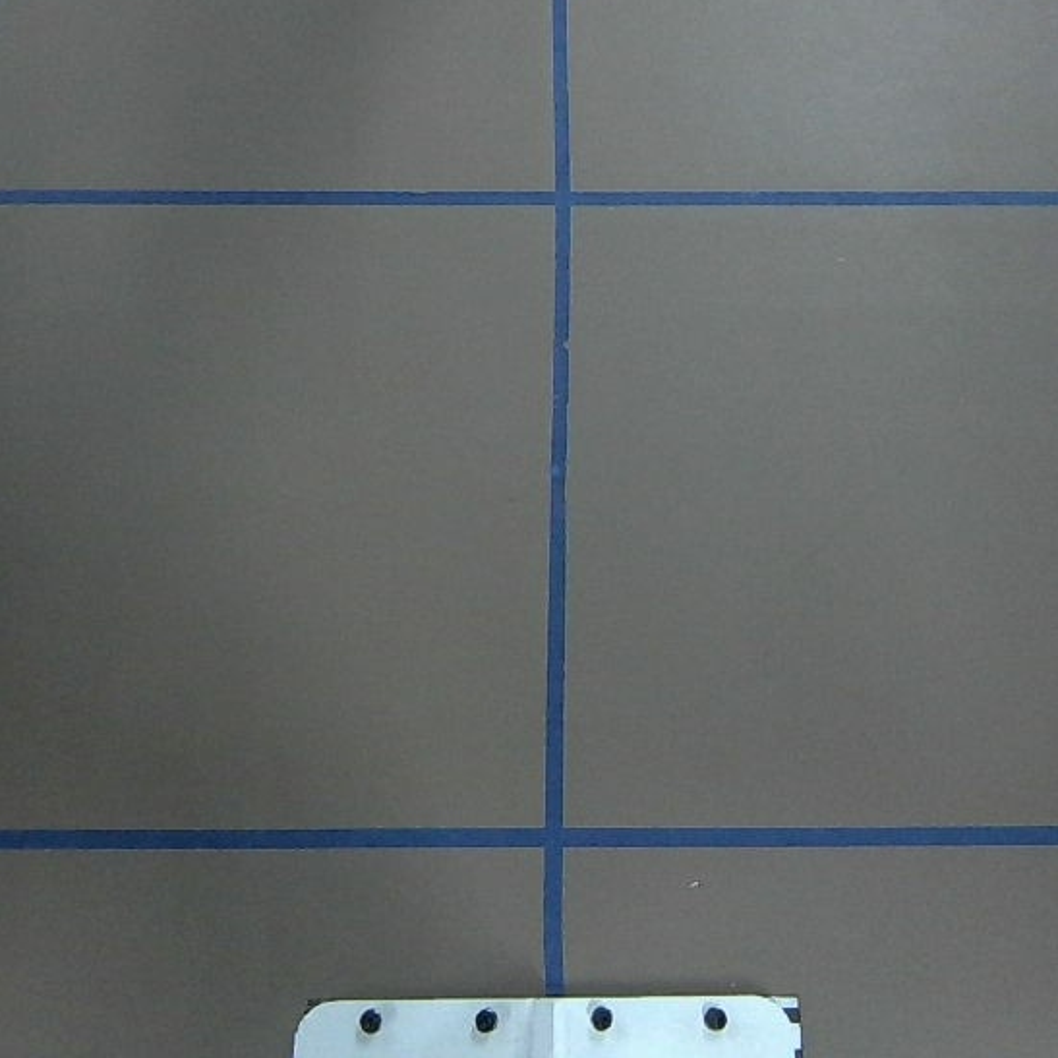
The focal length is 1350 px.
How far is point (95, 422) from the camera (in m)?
0.842
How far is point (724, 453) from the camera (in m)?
0.842
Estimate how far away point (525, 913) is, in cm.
74.0
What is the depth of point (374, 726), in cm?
77.9
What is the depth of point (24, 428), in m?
0.838
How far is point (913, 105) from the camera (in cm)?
92.9
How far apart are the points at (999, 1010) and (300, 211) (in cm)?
63.2
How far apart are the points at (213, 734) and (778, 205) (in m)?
0.482
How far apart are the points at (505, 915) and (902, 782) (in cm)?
23.5
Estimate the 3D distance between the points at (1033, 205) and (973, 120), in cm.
7.5
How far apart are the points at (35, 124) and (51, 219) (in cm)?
7.2
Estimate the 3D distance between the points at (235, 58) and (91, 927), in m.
0.557
